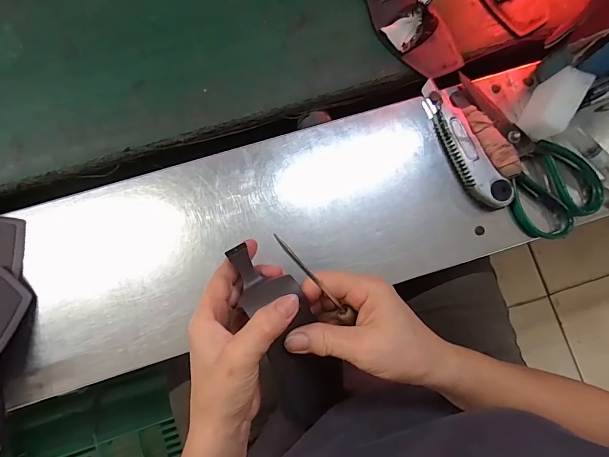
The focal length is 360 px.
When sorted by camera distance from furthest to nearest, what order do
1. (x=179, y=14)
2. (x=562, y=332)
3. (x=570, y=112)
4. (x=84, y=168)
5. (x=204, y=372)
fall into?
1. (x=562, y=332)
2. (x=179, y=14)
3. (x=84, y=168)
4. (x=570, y=112)
5. (x=204, y=372)

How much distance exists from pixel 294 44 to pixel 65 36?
28.0cm

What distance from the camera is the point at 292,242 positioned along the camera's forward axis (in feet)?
1.264

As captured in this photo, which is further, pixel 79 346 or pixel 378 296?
pixel 79 346

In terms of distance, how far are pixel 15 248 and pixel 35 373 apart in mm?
129

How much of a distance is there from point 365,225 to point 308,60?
0.220m

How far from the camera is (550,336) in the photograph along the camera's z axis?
120.1 cm

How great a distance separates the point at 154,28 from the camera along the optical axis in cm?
45.8

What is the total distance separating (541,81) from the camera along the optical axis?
0.422 metres

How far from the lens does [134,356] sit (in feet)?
1.196

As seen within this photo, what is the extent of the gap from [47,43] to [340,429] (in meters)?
0.537

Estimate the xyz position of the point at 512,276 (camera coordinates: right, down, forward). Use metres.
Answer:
(0.711, 0.163, 1.216)

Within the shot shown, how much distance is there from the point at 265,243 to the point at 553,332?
49.10 inches

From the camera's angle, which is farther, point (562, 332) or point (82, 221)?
point (562, 332)

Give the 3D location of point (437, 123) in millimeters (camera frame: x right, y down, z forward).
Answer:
(152, -120, 409)

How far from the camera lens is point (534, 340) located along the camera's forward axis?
1.189 meters

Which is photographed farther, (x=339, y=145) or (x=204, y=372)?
(x=339, y=145)

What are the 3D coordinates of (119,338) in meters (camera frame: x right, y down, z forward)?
(-0.189, 0.113, 0.369)

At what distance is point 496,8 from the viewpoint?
46.0cm

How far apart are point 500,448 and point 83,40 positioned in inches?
22.89

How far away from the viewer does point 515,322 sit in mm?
1217

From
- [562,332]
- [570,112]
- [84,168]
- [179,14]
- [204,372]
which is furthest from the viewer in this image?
[562,332]

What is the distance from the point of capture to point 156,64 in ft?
1.468
